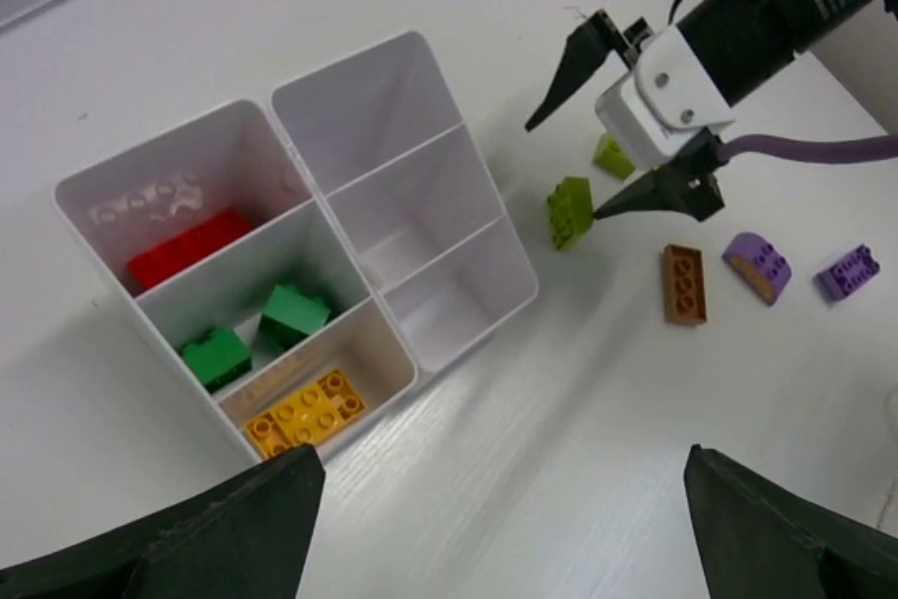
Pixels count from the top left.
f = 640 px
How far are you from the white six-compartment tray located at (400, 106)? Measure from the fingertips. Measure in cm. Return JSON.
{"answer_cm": 29.3}
